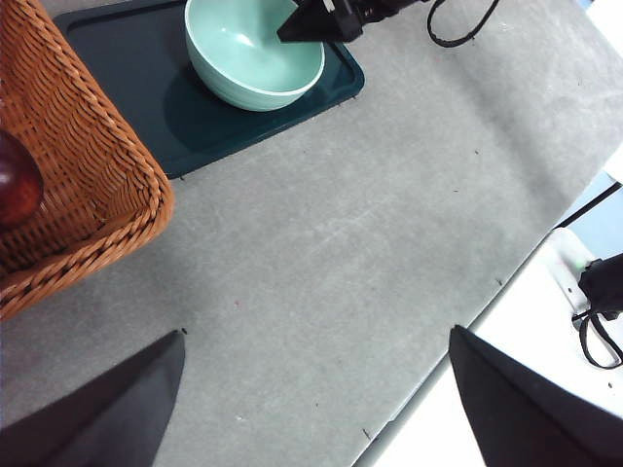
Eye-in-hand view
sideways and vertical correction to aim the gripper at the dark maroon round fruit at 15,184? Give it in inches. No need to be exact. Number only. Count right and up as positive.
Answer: -7, +0
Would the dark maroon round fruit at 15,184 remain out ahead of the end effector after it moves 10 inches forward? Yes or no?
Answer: No
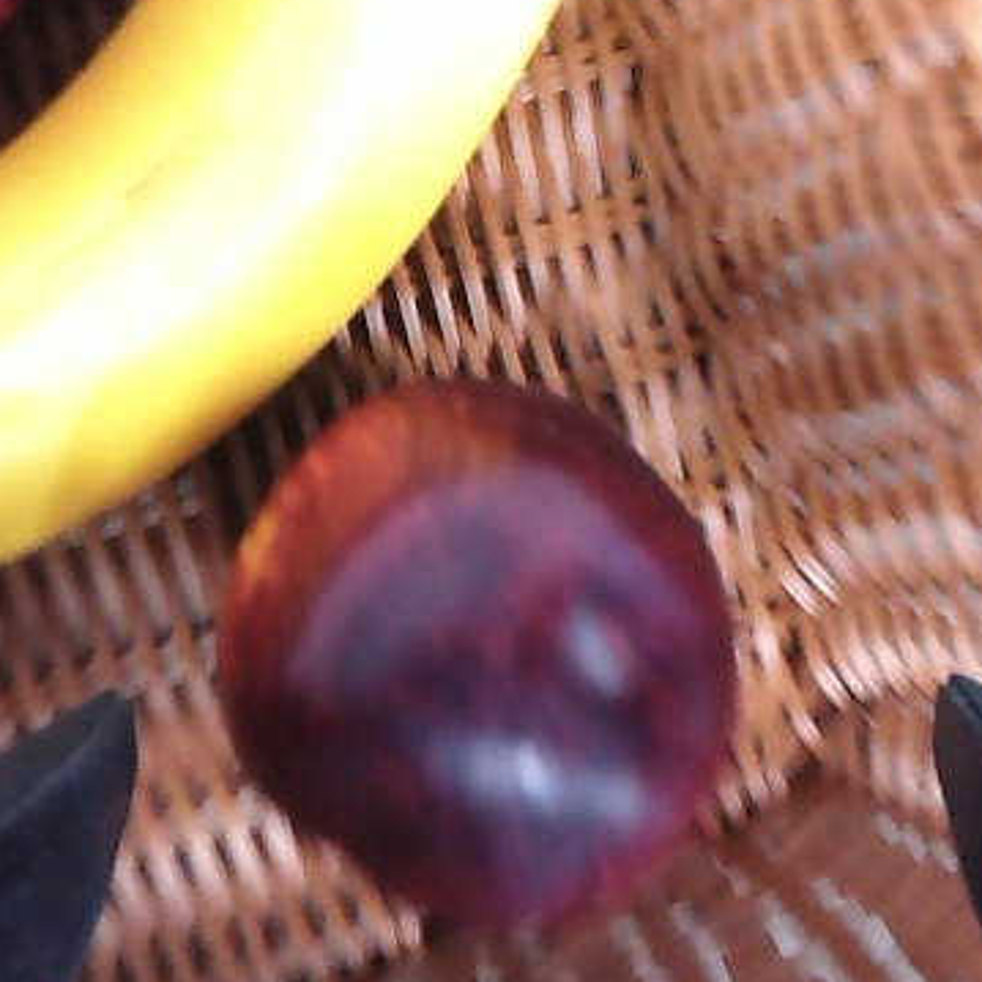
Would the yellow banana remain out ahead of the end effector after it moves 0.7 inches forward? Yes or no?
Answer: Yes
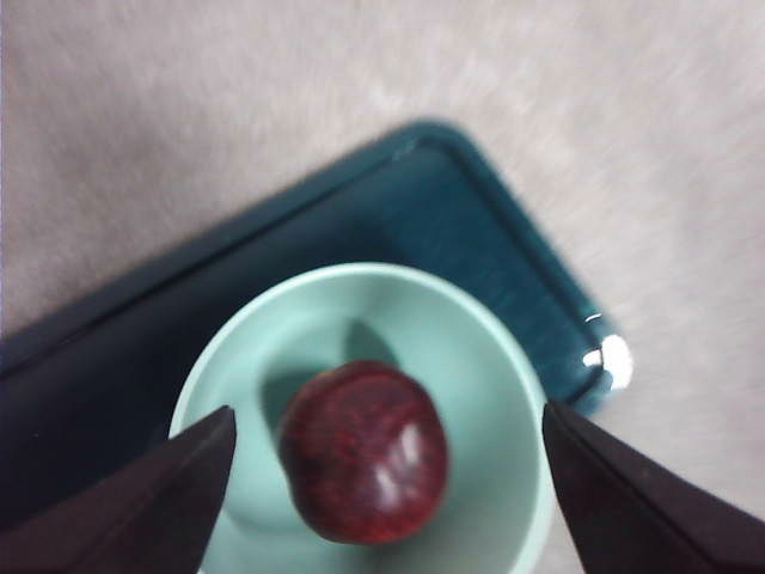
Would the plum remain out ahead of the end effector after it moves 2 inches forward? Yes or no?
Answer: No
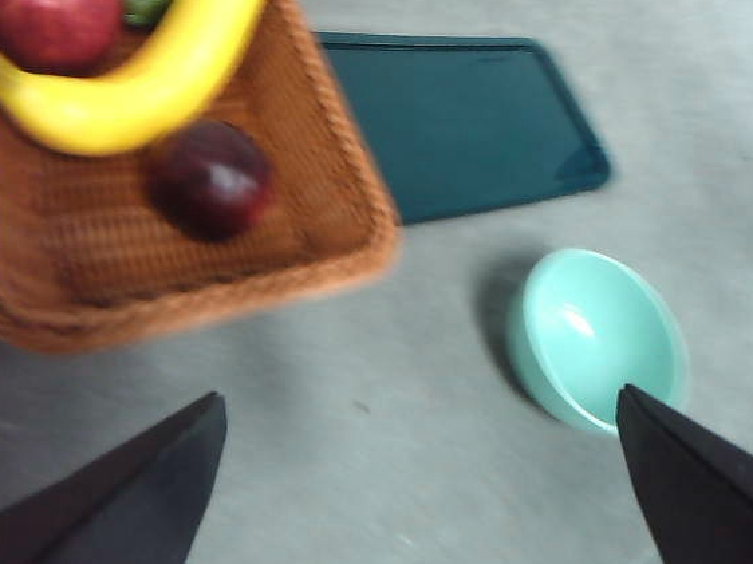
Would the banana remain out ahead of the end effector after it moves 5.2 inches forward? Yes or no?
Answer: Yes
